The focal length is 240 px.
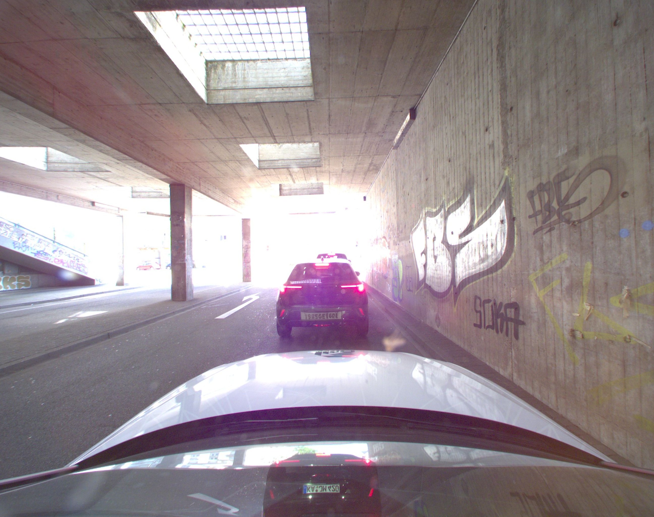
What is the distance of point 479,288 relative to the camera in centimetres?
337

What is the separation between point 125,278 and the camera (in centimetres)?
1576

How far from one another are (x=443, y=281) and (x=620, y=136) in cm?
299

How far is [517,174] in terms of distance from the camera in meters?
2.67

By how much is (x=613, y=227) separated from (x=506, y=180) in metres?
1.24

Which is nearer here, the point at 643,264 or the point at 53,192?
the point at 643,264

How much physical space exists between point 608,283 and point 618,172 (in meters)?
0.79

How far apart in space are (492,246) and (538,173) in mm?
972

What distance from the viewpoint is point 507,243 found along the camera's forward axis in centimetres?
283

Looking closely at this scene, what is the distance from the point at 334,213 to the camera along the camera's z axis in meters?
17.8

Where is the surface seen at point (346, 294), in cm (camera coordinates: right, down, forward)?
(27, 68, 445)

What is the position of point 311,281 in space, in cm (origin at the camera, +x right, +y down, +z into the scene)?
(-36, 43, 443)

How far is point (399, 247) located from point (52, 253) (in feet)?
59.4

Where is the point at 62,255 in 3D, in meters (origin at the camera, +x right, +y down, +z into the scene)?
(-15.04, -0.08, 13.71)

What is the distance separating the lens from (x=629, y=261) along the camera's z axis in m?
1.69

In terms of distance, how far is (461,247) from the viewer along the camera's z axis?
3.79 meters

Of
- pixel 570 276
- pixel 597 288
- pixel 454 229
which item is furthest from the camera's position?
pixel 454 229

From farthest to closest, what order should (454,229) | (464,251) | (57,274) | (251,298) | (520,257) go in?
(57,274), (251,298), (454,229), (464,251), (520,257)

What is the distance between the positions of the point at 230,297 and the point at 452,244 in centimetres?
835

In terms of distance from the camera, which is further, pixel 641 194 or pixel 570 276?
pixel 570 276

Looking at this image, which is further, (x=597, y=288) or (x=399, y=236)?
(x=399, y=236)

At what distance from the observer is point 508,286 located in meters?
2.83

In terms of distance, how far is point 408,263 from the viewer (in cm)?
637
